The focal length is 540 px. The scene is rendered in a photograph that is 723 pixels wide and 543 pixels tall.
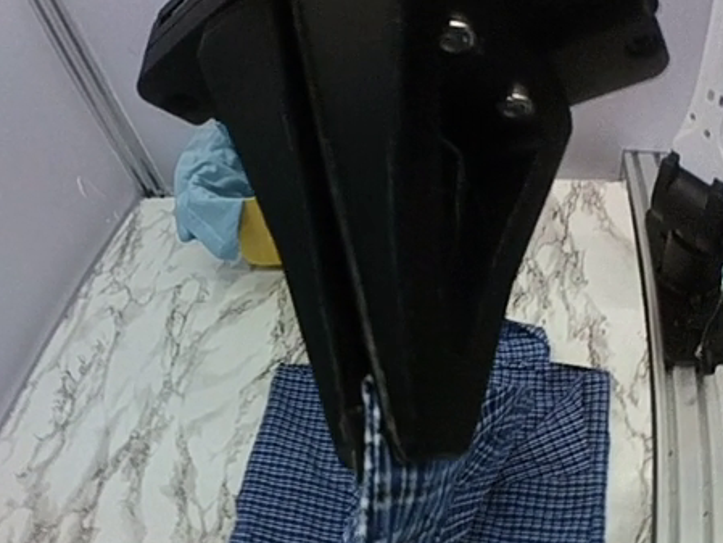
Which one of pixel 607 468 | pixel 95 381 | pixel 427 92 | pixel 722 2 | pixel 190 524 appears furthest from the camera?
pixel 95 381

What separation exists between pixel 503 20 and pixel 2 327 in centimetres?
71.3

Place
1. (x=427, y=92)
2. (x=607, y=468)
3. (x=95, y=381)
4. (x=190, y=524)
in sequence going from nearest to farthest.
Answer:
(x=427, y=92), (x=607, y=468), (x=190, y=524), (x=95, y=381)

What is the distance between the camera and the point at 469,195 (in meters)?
0.100

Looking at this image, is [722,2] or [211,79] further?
[722,2]

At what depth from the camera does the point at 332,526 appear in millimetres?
385

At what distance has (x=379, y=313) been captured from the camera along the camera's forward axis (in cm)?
7.1

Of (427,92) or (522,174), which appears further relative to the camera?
(522,174)

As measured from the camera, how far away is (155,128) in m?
0.794

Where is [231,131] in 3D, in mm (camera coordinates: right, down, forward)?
(-21, -23, 86)

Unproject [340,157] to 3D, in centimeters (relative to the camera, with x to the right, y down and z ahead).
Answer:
(-0.3, -1.5, 7.3)

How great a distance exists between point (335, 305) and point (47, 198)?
746 mm

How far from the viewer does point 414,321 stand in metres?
0.071

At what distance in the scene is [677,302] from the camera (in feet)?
1.494

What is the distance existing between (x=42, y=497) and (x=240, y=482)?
24.2 cm

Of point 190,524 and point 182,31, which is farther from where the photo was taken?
point 190,524

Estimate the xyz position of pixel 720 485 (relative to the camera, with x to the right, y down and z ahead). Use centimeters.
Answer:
(28.6, 16.1, 34.1)

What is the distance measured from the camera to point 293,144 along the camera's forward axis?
77 millimetres

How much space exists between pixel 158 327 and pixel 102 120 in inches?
14.99

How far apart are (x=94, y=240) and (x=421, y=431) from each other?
0.804m

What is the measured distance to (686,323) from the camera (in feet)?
1.436

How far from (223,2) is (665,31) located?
594 millimetres

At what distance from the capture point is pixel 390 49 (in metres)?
0.067
